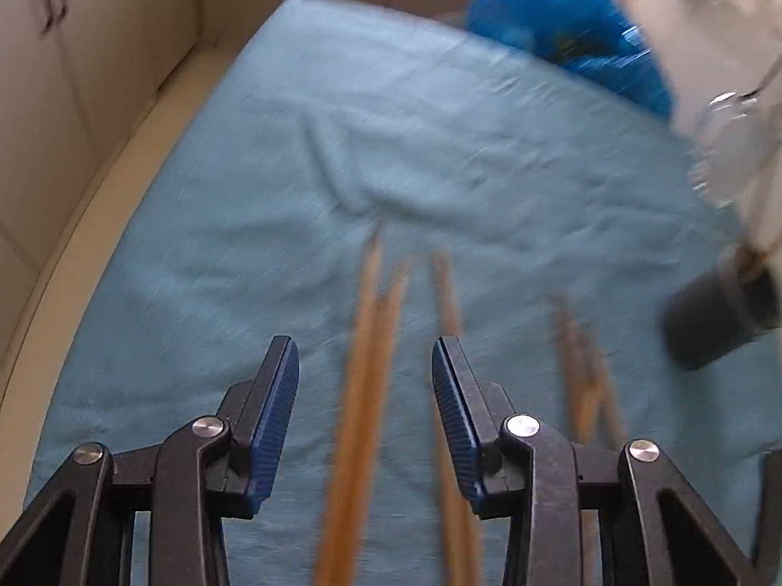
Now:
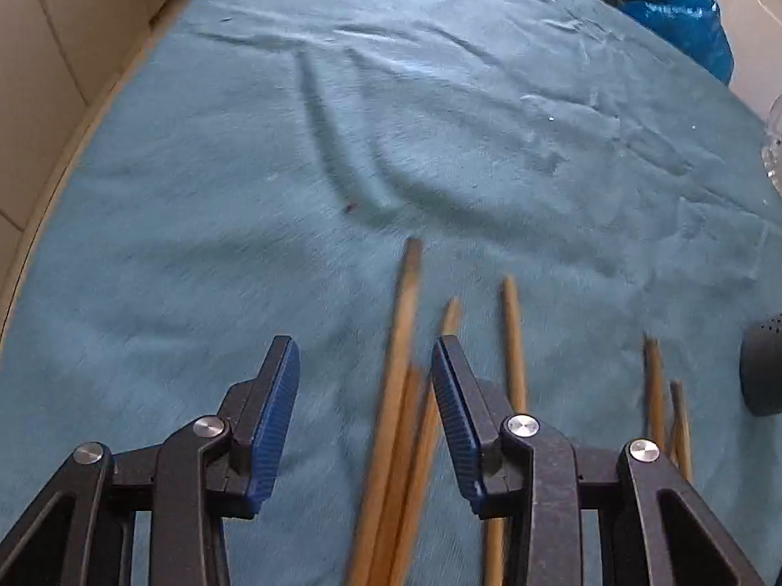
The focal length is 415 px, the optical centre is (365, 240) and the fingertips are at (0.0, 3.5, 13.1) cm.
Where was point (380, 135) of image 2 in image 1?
[357, 164]
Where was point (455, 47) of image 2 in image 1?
[415, 103]
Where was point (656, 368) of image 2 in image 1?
[565, 319]
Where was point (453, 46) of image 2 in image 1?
[414, 103]
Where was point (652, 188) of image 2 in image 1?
[564, 196]
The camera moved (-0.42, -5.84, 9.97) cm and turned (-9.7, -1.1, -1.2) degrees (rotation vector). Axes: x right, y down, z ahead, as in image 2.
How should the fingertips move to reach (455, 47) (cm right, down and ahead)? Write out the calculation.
Match in image 1: (415, 103)
Lens distortion: too large to triangulate
Depth ≈ 24.2 cm
Right of the camera ≈ 5.8 cm
Down from the camera ≈ -12.4 cm
Offset = (right, down, depth) - fingertips = (5.8, -12.4, 24.2) - (0.0, 3.5, 13.1) = (5.8, -15.9, 11.1) cm
If I closed now, would that point be between the fingertips? no
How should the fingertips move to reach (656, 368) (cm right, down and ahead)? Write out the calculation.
Match in image 1: (565, 319)
Lens distortion: too large to triangulate
Depth ≈ 17.8 cm
Right of the camera ≈ 15.9 cm
Down from the camera ≈ 7.0 cm
Offset = (right, down, depth) - fingertips = (15.9, 7.0, 17.8) - (0.0, 3.5, 13.1) = (15.9, 3.5, 4.7) cm
If I closed now, would that point be between the fingertips? no
